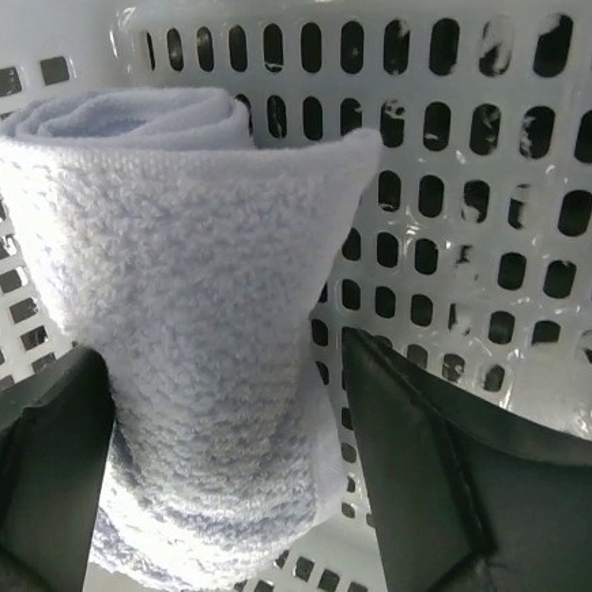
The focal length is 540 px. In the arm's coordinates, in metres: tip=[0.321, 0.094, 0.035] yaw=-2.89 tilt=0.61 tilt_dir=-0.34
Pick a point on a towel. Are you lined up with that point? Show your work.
Towel: at (180, 244)
Going straight down, the gripper lands at: (231, 340)
Error right in the picture: about 0.006 m (measured parallel to the ground, though from here the point appears left of the landing spot)
Error up in the picture: about 0.045 m
Picture right, in the arm's axes = (cos(yaw), sin(yaw)) = (cos(-2.89), sin(-2.89)) = (-0.969, -0.249)
Picture up, in the arm's axes = (-sin(yaw), cos(yaw)) = (0.249, -0.969)
Move = error right * picture right + error up * picture up = 0.006 * (-0.969, -0.249) + 0.045 * (0.249, -0.969) = (0.005, -0.045) m
Target = tip + move = (0.321, 0.094) + (0.005, -0.045) = (0.326, 0.049) m
Distance to move = sqrt(0.005^2 + (-0.045)^2) = 0.045 m
Lined up (within 0.02 m)? 0.045 >= 0.02, so no
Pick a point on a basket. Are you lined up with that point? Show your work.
Basket: at (502, 257)
Going straight down, the gripper lands at: (231, 340)
Error right in the picture: about 0.060 m
Error up in the picture: about 0.030 m
Picture right, in the arm's axes = (cos(yaw), sin(yaw)) = (cos(-2.89), sin(-2.89)) = (-0.969, -0.249)
Picture up, in the arm's axes = (-sin(yaw), cos(yaw)) = (0.249, -0.969)
Move = error right * picture right + error up * picture up = 0.060 * (-0.969, -0.249) + 0.030 * (0.249, -0.969) = (-0.051, -0.044) m
Target = tip + move = (0.321, 0.094) + (-0.051, -0.044) = (0.270, 0.050) m
Distance to move = sqrt((-0.051)^2 + (-0.044)^2) = 0.067 m
Lined up (within 0.02 m)? 0.067 >= 0.02, so no
